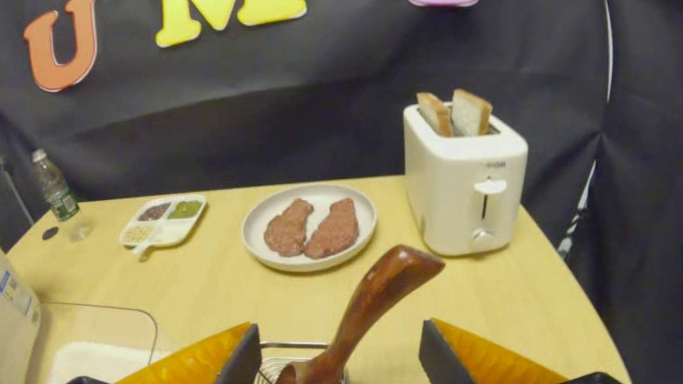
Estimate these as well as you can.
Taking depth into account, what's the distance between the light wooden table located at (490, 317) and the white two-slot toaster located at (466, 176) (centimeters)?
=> Best guess: 17.6 cm.
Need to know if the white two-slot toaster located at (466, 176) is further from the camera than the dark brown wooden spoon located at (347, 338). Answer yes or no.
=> Yes
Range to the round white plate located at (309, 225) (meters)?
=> The depth is 0.476 m.
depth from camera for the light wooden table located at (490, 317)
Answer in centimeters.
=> Roughly 29.8 cm.
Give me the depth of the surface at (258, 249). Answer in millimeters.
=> 427 mm, roughly.
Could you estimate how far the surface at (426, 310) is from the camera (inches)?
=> 12.7 in.
